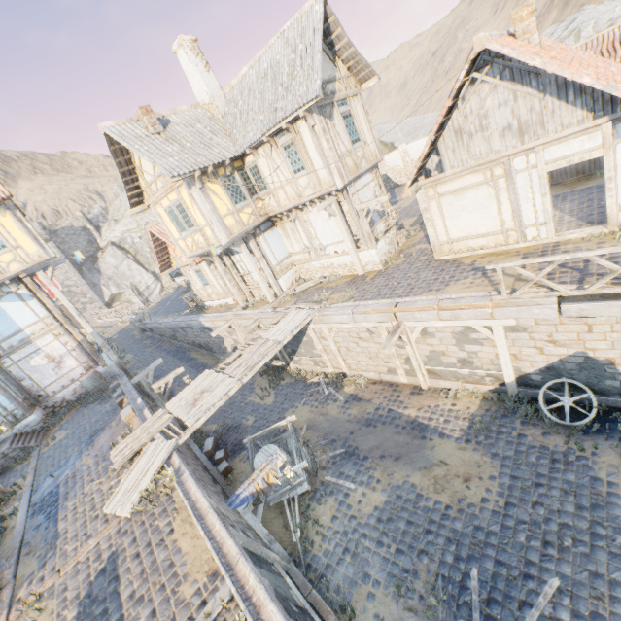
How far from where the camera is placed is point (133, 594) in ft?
19.2

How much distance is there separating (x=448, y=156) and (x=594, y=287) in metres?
5.72

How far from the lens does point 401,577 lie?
7.01 m

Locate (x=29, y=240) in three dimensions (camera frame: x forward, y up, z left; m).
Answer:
(15.13, 3.40, 13.67)

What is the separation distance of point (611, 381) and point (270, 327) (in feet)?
36.9

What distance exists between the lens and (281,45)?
480 inches

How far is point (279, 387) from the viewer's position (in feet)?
51.5

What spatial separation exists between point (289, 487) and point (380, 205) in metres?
12.3

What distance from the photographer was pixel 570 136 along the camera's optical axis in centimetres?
823

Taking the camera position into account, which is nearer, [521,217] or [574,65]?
[574,65]

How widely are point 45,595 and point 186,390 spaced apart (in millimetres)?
6031

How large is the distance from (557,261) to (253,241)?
475 inches

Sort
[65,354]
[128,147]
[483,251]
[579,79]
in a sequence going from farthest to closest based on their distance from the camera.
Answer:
[65,354] → [128,147] → [483,251] → [579,79]

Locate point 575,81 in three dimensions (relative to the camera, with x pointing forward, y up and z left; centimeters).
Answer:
(756, 556, -644)

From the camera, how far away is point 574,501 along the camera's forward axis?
6.82 m

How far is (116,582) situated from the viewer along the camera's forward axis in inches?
246

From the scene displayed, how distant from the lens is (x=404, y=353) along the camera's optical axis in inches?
446

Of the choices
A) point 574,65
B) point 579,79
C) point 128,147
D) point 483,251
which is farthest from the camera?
point 128,147

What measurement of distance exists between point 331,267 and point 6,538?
14939mm

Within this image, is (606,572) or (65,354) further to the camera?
(65,354)

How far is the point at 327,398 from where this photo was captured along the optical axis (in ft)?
43.7

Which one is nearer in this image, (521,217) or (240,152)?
(521,217)

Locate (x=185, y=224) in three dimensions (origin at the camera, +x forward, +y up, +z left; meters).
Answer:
(14.58, 4.01, 5.87)
